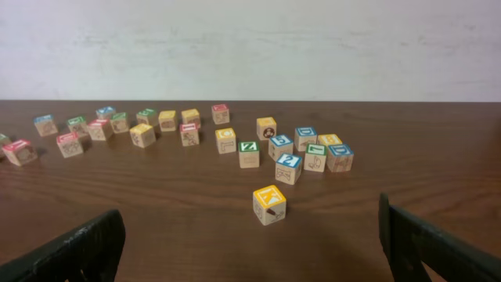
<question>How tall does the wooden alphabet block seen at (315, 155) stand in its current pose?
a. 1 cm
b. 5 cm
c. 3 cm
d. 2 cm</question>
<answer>c</answer>
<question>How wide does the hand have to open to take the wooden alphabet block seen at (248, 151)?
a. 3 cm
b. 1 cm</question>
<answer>a</answer>
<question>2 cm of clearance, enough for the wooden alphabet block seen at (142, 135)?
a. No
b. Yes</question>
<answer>a</answer>
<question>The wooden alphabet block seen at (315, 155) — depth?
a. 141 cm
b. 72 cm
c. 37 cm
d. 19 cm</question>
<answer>c</answer>
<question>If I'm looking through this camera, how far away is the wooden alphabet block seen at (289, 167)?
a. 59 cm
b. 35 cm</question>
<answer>b</answer>
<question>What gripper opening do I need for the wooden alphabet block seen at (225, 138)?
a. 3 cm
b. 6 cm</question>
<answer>a</answer>
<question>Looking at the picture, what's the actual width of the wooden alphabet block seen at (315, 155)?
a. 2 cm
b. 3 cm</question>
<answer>b</answer>
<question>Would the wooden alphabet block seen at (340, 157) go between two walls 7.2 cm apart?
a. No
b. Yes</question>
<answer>b</answer>
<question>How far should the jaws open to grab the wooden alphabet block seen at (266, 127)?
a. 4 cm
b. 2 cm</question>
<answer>a</answer>
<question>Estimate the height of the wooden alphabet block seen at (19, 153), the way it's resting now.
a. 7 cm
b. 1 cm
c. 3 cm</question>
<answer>c</answer>
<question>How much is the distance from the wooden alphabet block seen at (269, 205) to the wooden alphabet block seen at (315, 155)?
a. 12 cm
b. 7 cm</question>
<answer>a</answer>
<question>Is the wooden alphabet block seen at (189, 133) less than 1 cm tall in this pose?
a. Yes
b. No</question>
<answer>b</answer>
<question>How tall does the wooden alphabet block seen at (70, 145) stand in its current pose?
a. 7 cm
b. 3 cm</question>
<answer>b</answer>
